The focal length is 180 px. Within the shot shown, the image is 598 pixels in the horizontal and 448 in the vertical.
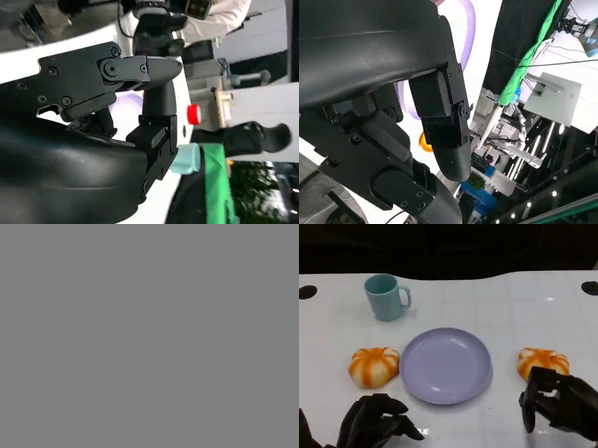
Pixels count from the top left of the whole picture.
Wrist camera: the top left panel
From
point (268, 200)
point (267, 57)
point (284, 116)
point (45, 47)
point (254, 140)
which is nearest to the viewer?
point (45, 47)

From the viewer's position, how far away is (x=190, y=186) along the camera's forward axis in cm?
101.6

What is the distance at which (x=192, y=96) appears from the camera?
1.878 meters

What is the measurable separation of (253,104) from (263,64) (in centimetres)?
76.0

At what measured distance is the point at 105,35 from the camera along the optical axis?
335 millimetres

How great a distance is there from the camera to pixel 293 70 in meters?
2.187

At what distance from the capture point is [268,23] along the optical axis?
2.191 metres

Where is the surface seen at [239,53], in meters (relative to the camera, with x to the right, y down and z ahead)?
(1.192, -0.800, 2.412)

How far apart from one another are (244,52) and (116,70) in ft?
8.995

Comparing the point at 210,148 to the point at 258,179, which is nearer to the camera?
the point at 210,148

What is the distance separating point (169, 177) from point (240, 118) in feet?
5.560

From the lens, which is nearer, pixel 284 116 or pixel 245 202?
pixel 284 116

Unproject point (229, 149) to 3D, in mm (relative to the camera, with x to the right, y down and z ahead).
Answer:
(611, 274, 1401)

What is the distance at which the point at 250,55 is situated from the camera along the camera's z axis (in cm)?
237.1

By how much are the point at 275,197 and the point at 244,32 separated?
12.036 feet

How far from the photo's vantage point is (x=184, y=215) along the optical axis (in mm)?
898

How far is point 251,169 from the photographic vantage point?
4.070 metres
